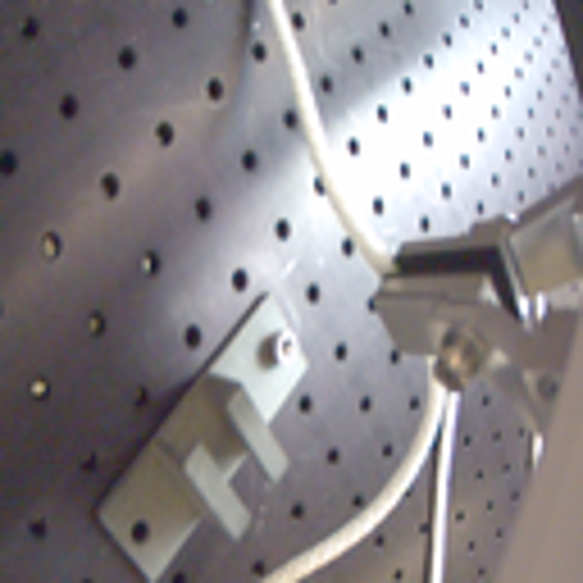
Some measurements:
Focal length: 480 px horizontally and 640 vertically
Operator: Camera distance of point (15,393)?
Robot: 13.5cm
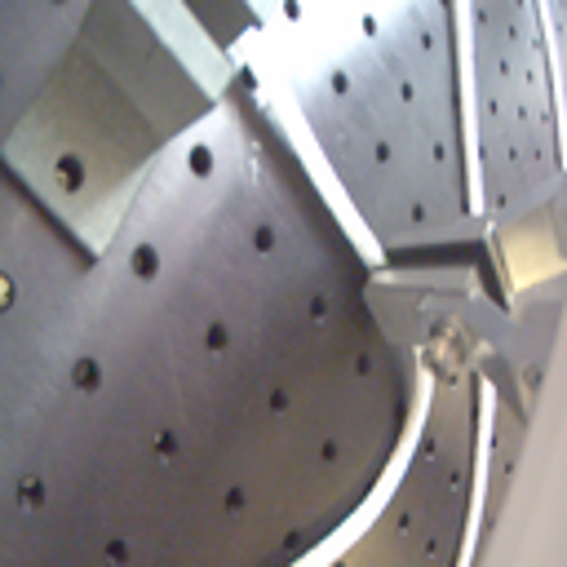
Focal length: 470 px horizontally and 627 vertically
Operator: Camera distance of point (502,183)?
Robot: 21.8cm
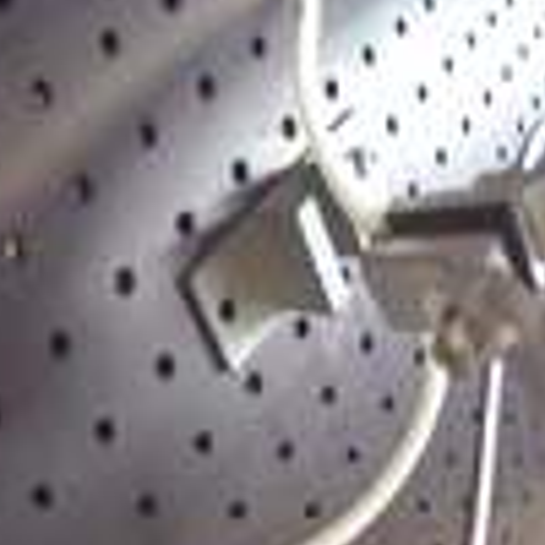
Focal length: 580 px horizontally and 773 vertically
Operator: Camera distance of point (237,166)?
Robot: 20.8cm
